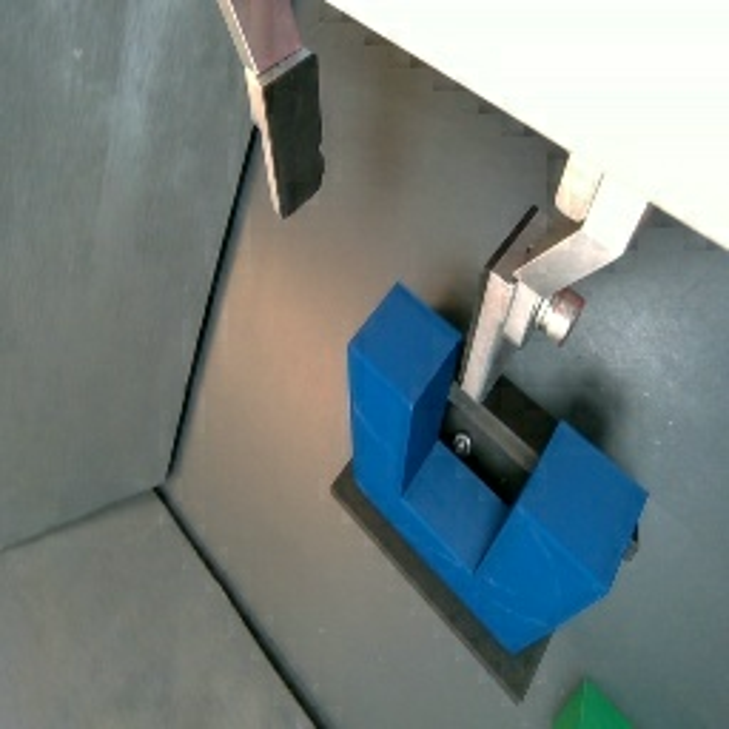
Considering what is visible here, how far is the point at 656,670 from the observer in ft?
0.671

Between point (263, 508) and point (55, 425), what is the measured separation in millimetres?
172

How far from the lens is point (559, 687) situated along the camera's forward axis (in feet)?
0.751

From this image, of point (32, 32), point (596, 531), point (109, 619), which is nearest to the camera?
point (596, 531)

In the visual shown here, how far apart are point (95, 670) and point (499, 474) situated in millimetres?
323

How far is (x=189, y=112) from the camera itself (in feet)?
0.913

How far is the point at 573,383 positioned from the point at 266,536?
0.227 meters

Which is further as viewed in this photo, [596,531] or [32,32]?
[32,32]

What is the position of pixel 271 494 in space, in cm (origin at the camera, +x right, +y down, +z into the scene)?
(-6.1, 7.1, 32.2)

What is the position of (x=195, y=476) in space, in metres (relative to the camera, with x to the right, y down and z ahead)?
(-0.134, 0.070, 0.367)

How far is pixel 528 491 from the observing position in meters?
0.138

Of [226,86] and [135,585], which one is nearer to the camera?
[226,86]

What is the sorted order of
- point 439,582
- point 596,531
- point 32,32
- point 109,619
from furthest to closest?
point 109,619 → point 32,32 → point 439,582 → point 596,531

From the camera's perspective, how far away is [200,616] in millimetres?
347

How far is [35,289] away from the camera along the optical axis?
30.4 centimetres

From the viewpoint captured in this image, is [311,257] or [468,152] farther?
[311,257]

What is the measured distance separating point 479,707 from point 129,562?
284 millimetres

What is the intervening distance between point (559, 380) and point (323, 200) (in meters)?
0.155

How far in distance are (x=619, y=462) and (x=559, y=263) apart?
137mm

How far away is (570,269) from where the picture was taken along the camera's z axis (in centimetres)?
10.0

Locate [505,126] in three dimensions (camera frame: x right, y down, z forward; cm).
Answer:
(7.2, -8.6, 21.5)

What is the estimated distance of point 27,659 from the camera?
1.122 feet

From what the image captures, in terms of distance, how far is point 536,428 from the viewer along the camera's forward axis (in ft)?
0.641
